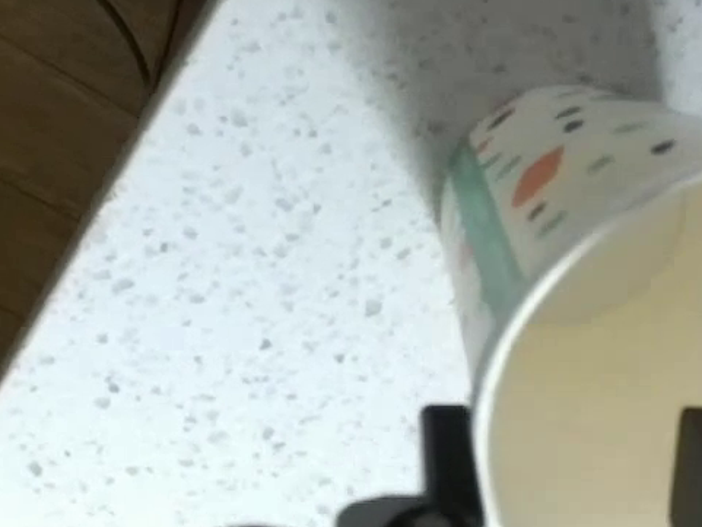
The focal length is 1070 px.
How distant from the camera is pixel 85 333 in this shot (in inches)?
10.46

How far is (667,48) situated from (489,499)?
0.14m

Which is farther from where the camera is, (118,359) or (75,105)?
(75,105)

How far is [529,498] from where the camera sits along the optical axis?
19.5 centimetres

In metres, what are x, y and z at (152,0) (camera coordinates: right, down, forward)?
(-0.201, -0.265, 1.125)

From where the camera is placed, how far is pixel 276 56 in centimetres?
24.7

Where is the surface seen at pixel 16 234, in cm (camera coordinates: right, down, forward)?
(-36.8, -3.1, 120.0)

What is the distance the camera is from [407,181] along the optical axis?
261mm

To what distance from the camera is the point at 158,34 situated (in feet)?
3.73

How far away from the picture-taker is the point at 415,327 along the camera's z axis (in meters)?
0.28

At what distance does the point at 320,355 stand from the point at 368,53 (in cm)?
7.7

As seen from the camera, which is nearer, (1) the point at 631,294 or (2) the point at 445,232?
(2) the point at 445,232

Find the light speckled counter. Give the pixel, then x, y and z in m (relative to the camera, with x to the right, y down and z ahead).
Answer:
[256, 320], at (-0.024, 0.015, 0.269)

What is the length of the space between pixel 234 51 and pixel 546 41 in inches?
2.83

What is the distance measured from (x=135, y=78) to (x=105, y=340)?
926mm

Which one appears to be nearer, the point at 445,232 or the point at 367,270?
the point at 445,232

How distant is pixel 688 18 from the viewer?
0.835 ft

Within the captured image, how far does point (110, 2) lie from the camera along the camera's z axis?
112.3cm
